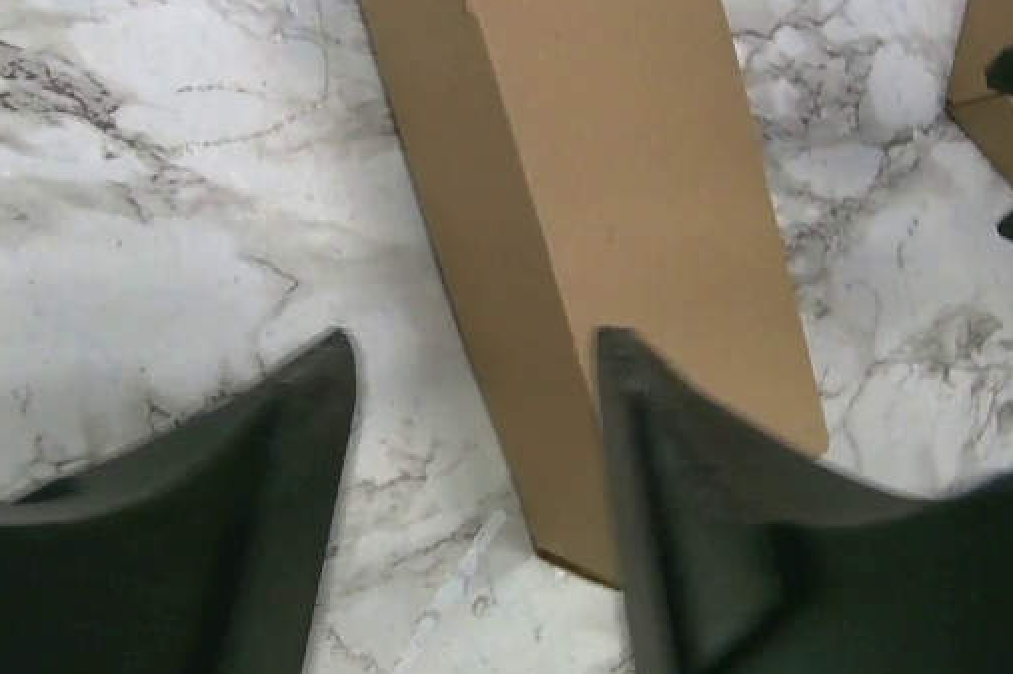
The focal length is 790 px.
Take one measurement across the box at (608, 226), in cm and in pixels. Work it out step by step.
Real size ≈ 10.2 cm
Edges: (445, 276), (763, 179)
Size in the image = √((763 - 445)² + (276 - 179)²) = 332 px
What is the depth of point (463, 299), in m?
0.233
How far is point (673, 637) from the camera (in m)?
0.078
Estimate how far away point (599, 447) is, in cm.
20.4
